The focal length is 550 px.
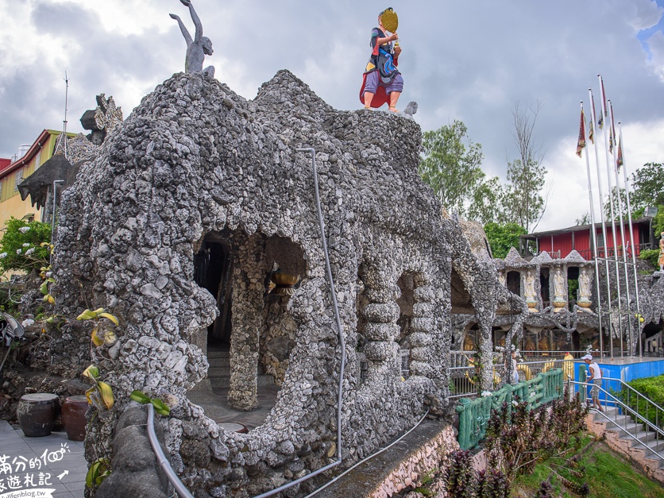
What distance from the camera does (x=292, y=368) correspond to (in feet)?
18.3

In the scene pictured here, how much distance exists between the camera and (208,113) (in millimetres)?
4825

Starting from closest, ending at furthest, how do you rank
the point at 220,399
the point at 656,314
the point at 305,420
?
the point at 305,420 → the point at 220,399 → the point at 656,314

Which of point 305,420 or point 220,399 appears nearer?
point 305,420

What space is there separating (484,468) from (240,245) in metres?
4.92

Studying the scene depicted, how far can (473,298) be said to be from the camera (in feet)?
34.5

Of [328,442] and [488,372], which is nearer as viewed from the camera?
[328,442]

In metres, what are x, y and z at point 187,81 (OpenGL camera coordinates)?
(-1.25, 1.45, -4.84)

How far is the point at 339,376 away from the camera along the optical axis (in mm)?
5797

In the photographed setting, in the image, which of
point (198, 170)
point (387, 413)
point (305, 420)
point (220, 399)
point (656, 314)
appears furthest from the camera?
point (656, 314)

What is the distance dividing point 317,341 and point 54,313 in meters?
4.27

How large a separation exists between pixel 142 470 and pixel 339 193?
3.71 m

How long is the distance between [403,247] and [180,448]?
4.55 meters

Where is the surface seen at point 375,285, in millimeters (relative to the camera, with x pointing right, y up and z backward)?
(574, -483, -7301)

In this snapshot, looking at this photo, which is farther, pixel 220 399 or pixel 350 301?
pixel 220 399

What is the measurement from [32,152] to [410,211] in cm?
1531

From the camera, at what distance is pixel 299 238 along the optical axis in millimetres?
5691

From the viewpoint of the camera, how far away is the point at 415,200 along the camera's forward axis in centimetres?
822

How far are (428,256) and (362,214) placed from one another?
6.83ft

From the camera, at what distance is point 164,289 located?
4178 millimetres

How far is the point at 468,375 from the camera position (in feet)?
38.7

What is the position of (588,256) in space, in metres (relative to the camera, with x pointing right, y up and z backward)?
(14.33, -0.40, -30.41)

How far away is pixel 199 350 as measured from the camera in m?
4.34
